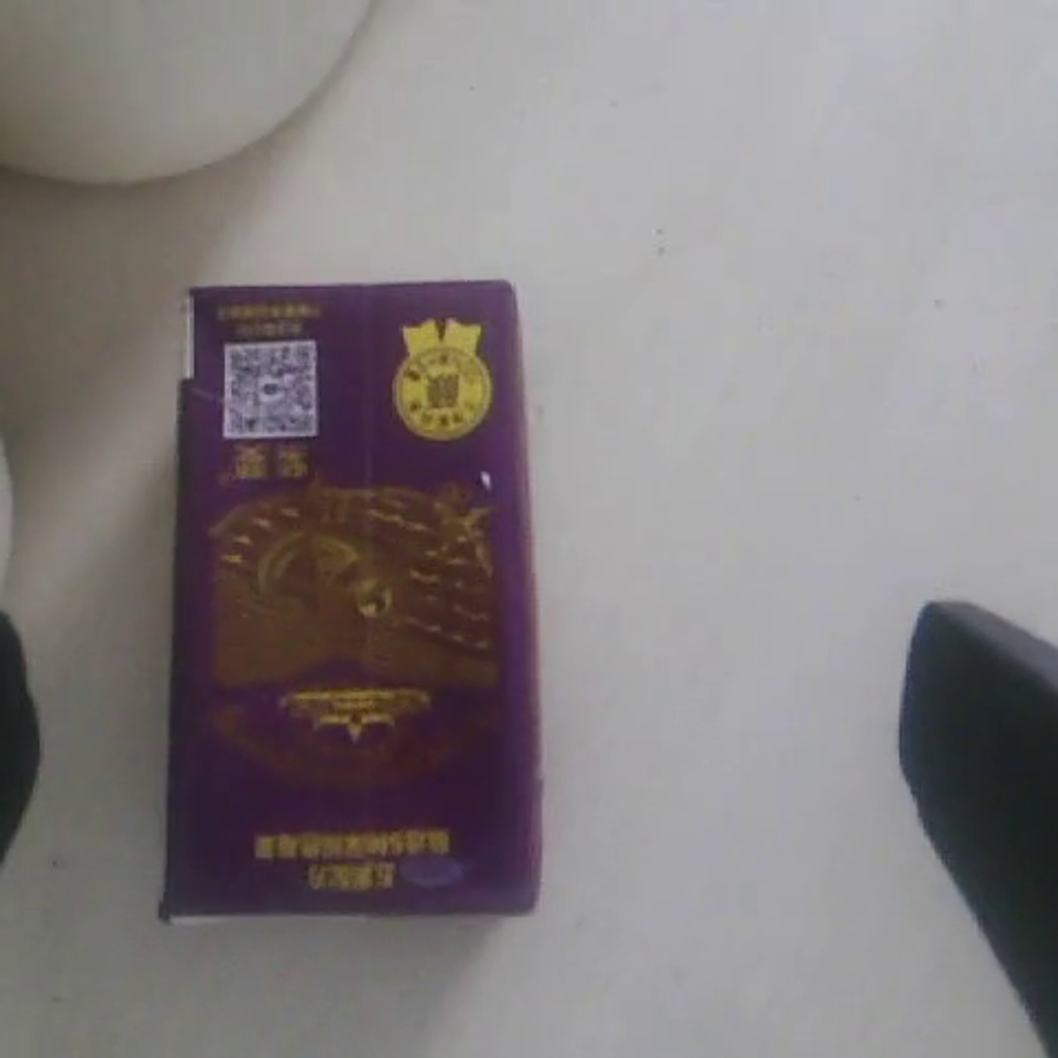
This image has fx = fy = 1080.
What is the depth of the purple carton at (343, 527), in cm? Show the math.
Physical span: about 8.1 cm
Edges: (339, 287), (351, 911)
Span in pixels = sqrt((351 - 339)^2 + (911 - 287)^2) = 624 px
Depth = focal length * physical span / span in pixels = 1080 * 8.1 / 624 = 14.0 cm
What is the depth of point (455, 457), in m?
0.144
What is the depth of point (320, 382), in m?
0.146
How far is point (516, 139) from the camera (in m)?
0.194
